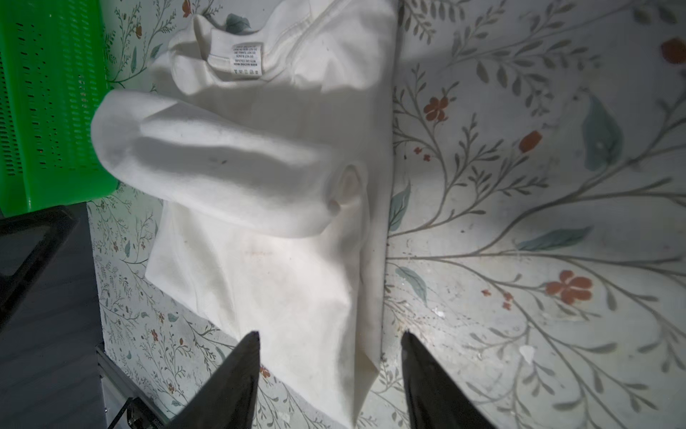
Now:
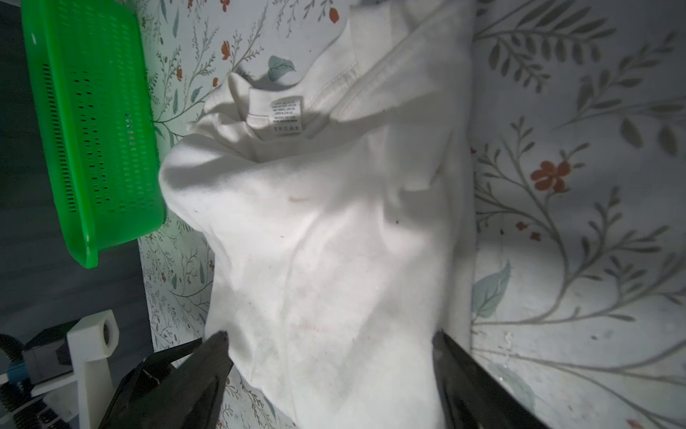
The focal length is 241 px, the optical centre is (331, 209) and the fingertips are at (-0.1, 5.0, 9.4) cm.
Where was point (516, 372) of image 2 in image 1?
[415, 271]
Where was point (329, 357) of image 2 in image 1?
[271, 276]
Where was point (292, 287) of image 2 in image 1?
[239, 217]
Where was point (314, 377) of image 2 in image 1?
[257, 294]
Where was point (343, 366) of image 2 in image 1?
[283, 281]
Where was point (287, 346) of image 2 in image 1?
[232, 273]
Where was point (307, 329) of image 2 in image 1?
[253, 254]
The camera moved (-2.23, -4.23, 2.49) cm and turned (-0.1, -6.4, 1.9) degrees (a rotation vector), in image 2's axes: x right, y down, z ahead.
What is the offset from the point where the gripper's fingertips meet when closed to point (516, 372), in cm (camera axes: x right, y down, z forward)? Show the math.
Same point in image 1: (415, 271)
Lens distortion: small
Corrected for the turn = (415, 271) rotated by (0.1, 6.4, -1.9) degrees = (449, 270)
Shift in y = 270 - 372 = -102 px
Pixels from centre = 270 - 209 = 61 px
Depth = (focal length * move down - pixels from centre * move ahead) / shift = (241 * (-4.23) - 61 * 2.49) / (-102) = (-1019.43 - 151.89) / (-102) = -1171.32 / (-102) = 11.5 cm
Right of the camera ≈ 8.9 cm
Down from the camera ≈ 7.3 cm
From the fingertips = (right, down, depth) - fingertips = (8.9, 7.3, 11.5) - (-0.1, 5.0, 9.4) = (9.0, 2.3, 2.1) cm
If I closed now, would that point be between the fingertips? no
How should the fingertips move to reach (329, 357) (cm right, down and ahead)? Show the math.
Same point in image 1: (271, 276)
Lens distortion: small
Corrected for the turn = (271, 276) rotated by (0.1, 6.4, -1.9) degrees = (301, 276)
Shift in y = 276 - 357 = -81 px
Pixels from centre = 276 - 209 = 67 px
Depth = (focal length * move down - pixels from centre * move ahead) / shift = (241 * (-4.23) - 67 * 2.49) / (-81) = (-1019.43 - 166.83) / (-81) = -1186.26 / (-81) = 14.6 cm
Right of the camera ≈ -0.1 cm
Down from the camera ≈ 8.4 cm
From the fingertips = (right, down, depth) - fingertips = (-0.1, 8.4, 14.6) - (-0.1, 5.0, 9.4) = (0.0, 3.4, 5.2) cm
If I closed now, would that point be between the fingertips? no
